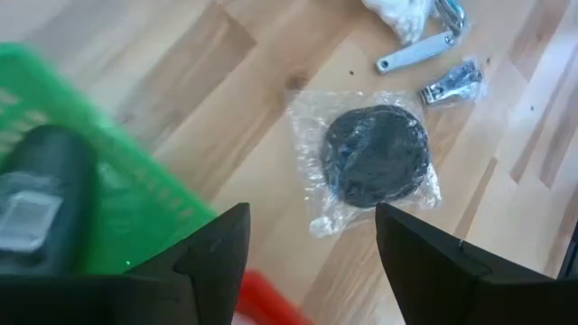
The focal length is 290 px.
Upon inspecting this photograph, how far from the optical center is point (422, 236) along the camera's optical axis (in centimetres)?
7.7

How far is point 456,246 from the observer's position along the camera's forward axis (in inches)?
2.79

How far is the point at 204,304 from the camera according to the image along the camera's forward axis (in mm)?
61

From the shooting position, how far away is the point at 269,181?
193 mm

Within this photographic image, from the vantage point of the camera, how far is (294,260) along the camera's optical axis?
195 mm

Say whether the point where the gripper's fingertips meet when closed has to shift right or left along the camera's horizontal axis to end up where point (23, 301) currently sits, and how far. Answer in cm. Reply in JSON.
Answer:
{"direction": "left", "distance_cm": 4.1}

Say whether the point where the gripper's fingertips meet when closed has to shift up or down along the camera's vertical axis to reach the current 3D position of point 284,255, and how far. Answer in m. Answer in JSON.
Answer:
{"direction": "down", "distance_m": 0.040}

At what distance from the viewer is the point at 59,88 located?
154mm

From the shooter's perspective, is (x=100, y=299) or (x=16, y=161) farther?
(x=16, y=161)

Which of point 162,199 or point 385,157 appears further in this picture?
point 385,157

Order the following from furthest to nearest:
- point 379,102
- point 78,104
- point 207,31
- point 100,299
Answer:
point 379,102, point 207,31, point 78,104, point 100,299

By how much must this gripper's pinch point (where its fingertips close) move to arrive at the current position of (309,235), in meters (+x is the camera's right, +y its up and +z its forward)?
(0.003, -0.029, 0.091)

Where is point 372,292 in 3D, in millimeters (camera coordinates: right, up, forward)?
(60, -93, 214)

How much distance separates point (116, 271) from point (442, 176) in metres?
0.248

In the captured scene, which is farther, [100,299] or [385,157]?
[385,157]

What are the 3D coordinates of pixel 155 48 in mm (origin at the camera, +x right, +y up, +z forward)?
(-81, 70, 174)

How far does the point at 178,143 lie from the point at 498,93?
300mm

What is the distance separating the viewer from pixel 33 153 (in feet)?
0.412

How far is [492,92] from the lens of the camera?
0.930ft

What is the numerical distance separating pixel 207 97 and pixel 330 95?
88mm

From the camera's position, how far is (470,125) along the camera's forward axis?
268 mm

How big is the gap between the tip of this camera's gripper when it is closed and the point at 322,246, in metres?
0.101

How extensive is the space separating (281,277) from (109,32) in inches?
7.10

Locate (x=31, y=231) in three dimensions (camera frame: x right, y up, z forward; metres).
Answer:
(-0.104, -0.027, 0.116)

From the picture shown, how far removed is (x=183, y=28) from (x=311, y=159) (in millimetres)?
117

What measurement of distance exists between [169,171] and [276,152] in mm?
68

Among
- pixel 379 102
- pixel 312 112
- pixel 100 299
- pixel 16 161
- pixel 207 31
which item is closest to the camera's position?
pixel 100 299
